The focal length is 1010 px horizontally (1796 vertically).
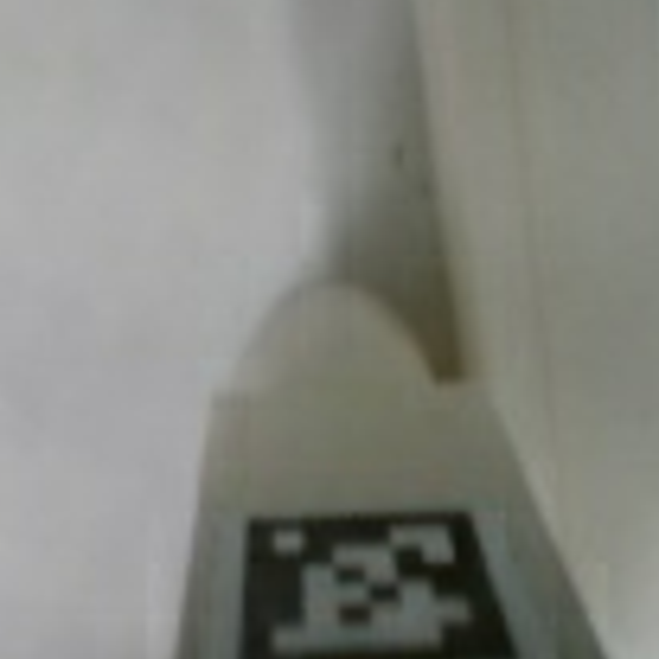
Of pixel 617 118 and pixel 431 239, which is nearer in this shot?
pixel 617 118

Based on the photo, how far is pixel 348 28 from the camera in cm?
13.5

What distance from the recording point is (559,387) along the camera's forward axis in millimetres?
116

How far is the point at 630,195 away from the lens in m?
0.113

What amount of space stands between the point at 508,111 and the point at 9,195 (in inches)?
2.59

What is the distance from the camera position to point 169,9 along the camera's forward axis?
5.24 inches

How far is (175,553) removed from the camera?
14.0 cm

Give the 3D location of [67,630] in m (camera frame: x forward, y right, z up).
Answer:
(0.140, -0.037, -0.024)

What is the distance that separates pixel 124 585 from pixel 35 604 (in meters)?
0.013

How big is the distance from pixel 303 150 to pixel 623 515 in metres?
0.049

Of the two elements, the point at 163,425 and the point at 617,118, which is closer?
the point at 617,118

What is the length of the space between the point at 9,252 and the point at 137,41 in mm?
23

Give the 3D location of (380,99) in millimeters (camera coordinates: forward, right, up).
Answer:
(136, 7, 17)

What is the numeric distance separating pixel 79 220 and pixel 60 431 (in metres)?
0.017

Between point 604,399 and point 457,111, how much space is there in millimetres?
25

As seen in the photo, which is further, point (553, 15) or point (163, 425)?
point (163, 425)

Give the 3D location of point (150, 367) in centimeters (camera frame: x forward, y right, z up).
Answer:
(13.7, -2.4, -0.3)

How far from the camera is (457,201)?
11.9 cm

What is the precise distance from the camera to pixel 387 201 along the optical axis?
13.7 centimetres

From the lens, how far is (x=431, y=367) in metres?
0.139

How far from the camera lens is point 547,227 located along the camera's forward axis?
0.113 m
